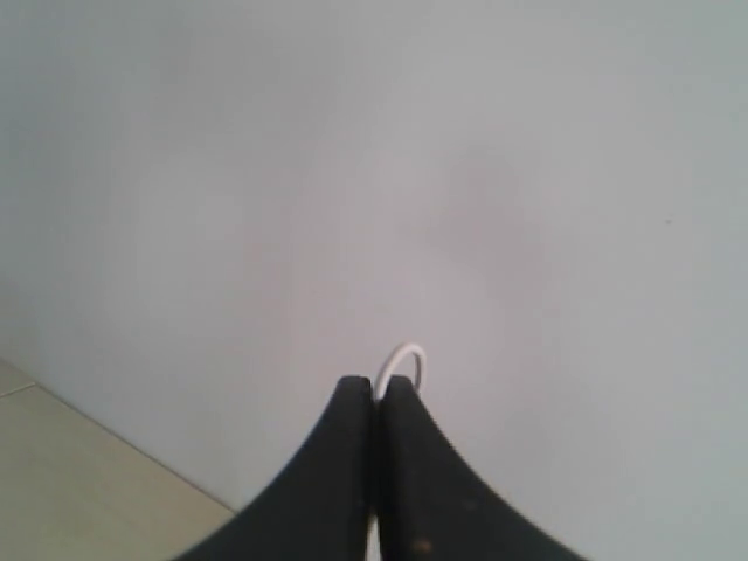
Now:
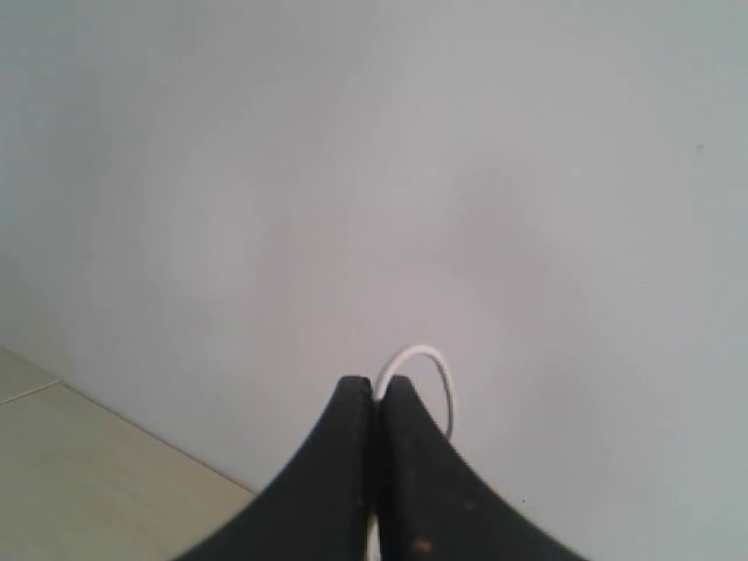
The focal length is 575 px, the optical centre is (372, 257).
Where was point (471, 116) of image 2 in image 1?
[452, 170]
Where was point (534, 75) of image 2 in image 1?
[514, 138]
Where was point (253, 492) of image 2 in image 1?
[224, 506]
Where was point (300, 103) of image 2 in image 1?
[286, 139]
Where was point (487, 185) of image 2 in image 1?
[465, 237]
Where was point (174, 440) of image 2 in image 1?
[149, 449]
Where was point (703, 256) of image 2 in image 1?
[664, 325]
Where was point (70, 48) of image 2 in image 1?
[55, 59]
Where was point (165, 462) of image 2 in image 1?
[139, 472]
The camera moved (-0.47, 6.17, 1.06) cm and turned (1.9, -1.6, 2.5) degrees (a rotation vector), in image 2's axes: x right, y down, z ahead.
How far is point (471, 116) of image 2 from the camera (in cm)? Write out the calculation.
Same point in image 1: (452, 170)
Lens distortion: small
Without the rotation = (452, 170) rotated by (-1.9, 1.6, -2.5) degrees = (465, 185)
Shift in y = 185 − 116 = 69 px
Pixels from centre = 185 − 257 = -72 px
Depth = (focal length × move down − pixels from centre × move ahead) ÷ shift = (575 × 6.17 − (-72) × 1.06) ÷ 69 = (3547.75 − (-76.32)) ÷ 69 = 3624.07 ÷ 69 = 52.5 cm
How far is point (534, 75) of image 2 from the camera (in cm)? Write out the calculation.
Same point in image 1: (514, 138)
Lens distortion: small
Without the rotation = (514, 138) rotated by (-1.9, 1.6, -2.5) degrees = (525, 151)
Shift in y = 151 − 75 = 76 px
Pixels from centre = 151 − 257 = -106 px
Depth = (focal length × move down − pixels from centre × move ahead) ÷ shift = (575 × 6.17 − (-106) × 1.06) ÷ 76 = (3547.75 − (-112.36)) ÷ 76 = 3660.11 ÷ 76 = 48.2 cm
